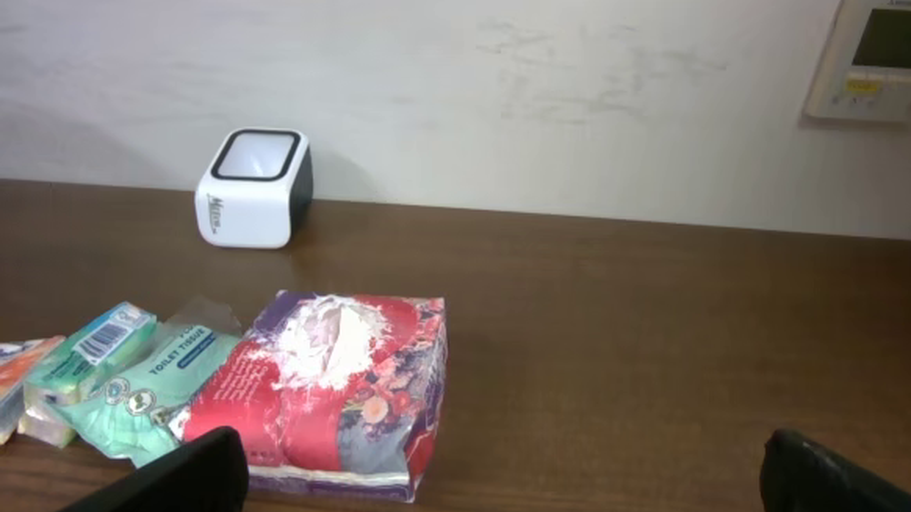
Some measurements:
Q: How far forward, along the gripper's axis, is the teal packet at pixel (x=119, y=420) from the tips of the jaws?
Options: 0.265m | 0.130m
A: 0.130m
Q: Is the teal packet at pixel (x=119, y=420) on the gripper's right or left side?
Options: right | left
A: left
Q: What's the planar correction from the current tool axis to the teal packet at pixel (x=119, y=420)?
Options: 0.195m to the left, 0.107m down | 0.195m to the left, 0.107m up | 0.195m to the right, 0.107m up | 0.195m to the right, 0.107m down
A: 0.195m to the left, 0.107m down
